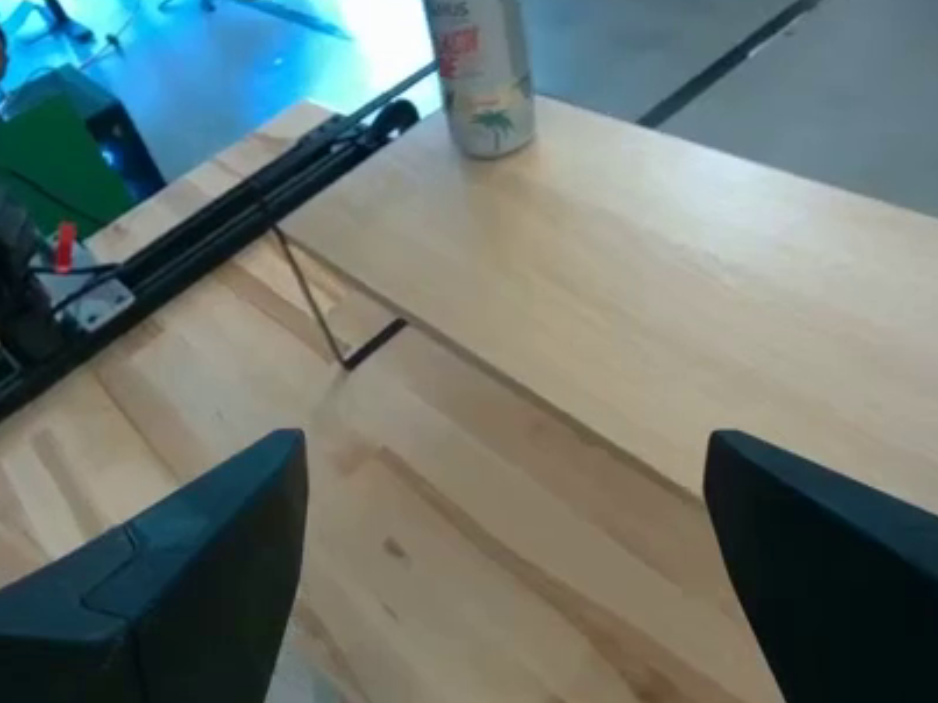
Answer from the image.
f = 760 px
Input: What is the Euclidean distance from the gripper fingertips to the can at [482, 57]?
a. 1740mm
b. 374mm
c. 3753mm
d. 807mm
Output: b. 374mm
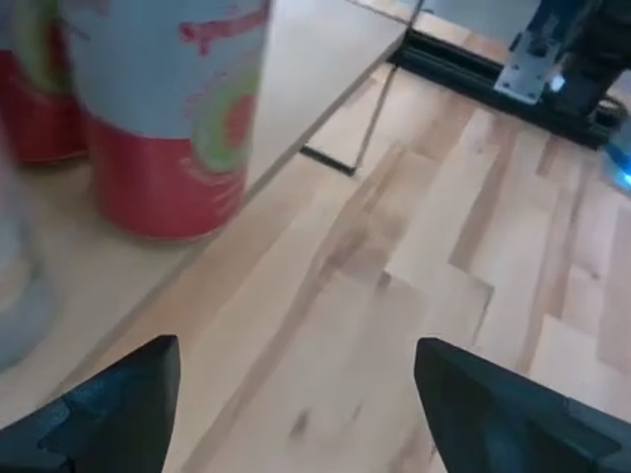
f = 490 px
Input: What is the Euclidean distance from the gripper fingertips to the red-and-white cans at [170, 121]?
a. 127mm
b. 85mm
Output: b. 85mm
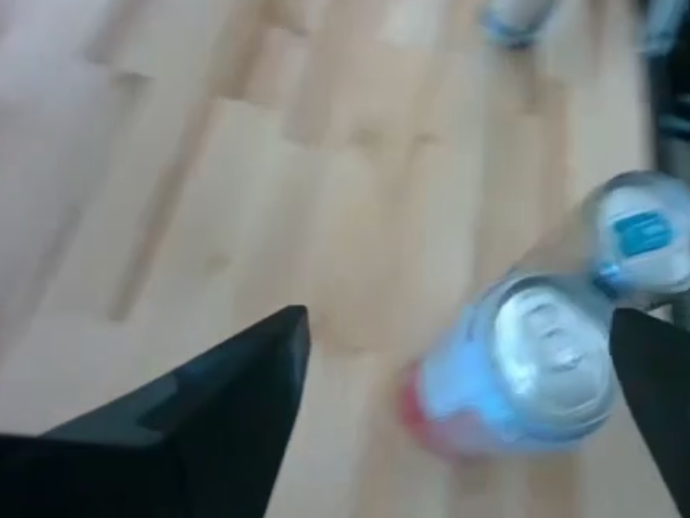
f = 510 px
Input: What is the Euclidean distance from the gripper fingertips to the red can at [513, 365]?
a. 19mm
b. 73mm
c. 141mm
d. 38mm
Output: b. 73mm
